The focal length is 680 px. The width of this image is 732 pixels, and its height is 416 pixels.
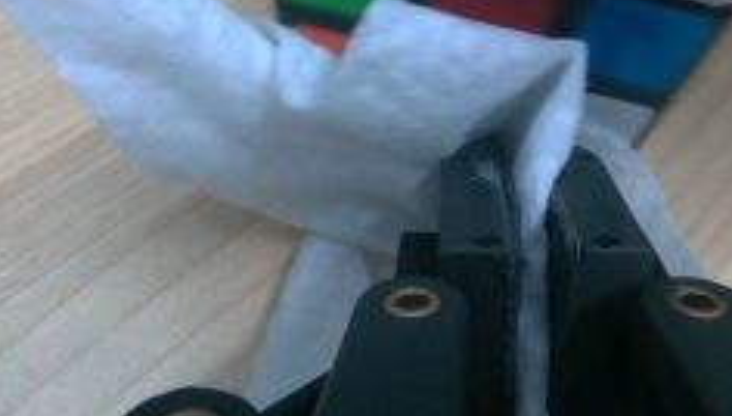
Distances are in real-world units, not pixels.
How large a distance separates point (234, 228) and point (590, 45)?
67 millimetres

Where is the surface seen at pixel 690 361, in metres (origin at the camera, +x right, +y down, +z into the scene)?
(0.028, 0.013, 0.056)

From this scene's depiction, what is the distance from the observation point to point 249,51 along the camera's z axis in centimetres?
8.4

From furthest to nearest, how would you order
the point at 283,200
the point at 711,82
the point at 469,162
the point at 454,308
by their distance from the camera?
the point at 711,82 → the point at 283,200 → the point at 469,162 → the point at 454,308

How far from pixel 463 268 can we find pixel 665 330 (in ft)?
0.065

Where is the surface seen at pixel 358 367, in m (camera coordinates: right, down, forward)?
(0.000, 0.013, 0.057)

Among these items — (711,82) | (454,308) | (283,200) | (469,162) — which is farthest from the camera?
(711,82)

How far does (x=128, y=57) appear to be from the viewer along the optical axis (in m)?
0.088

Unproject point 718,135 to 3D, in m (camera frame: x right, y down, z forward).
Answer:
(0.071, -0.015, 0.128)

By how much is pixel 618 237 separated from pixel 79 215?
0.090 metres

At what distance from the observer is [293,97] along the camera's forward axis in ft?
0.283

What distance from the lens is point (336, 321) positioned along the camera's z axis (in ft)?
0.338

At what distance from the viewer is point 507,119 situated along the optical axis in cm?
8.4

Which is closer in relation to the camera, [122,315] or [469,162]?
[469,162]

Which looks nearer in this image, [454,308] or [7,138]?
[454,308]

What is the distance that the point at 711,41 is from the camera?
78 millimetres

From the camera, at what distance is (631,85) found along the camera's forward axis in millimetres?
83

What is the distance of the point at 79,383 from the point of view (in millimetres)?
108

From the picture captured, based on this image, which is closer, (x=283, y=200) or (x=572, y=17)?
(x=572, y=17)

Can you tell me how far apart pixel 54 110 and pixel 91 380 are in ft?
0.162

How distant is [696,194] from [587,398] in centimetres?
6.7

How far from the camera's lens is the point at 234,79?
8.5 centimetres

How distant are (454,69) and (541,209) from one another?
2.0 cm
